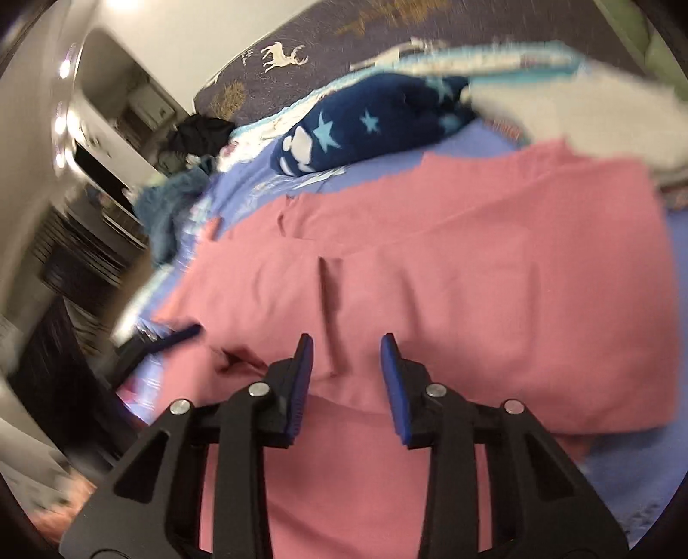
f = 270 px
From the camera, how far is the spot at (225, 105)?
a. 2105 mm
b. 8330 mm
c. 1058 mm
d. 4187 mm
c
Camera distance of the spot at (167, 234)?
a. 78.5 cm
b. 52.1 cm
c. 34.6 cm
a
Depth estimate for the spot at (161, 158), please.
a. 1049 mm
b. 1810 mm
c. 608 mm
a
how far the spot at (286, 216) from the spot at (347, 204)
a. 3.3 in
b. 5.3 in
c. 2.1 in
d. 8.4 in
a
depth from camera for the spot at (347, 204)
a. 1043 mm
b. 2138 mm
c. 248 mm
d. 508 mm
c
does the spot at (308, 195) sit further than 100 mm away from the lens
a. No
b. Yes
b
